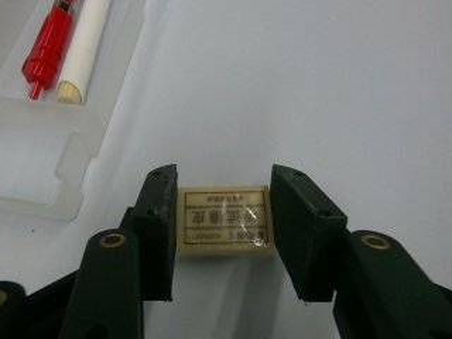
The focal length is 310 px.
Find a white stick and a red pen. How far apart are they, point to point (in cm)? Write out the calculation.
White stick: at (82, 48), depth ~ 14.5 cm
Red pen: at (50, 48), depth ~ 14.9 cm
Difference across the image ~ 1.8 cm
Depth difference = 14.9 - 14.5 = 0.4 cm
Distance = sqrt(difference across the image**2 + depth difference**2) = sqrt(1.8**2 + 0.4**2) = 1.8 cm
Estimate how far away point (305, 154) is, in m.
0.127
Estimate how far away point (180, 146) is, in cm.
13.3
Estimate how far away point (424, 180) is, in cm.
11.9
